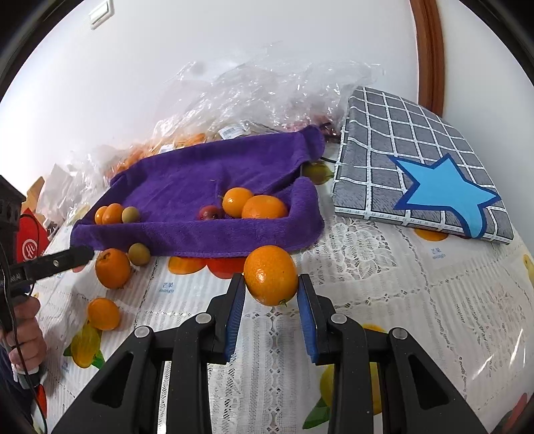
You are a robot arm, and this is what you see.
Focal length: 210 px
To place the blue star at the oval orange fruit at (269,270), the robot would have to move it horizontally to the left in the image.
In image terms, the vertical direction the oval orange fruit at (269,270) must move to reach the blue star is up.
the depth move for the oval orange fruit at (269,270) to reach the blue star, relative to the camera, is farther
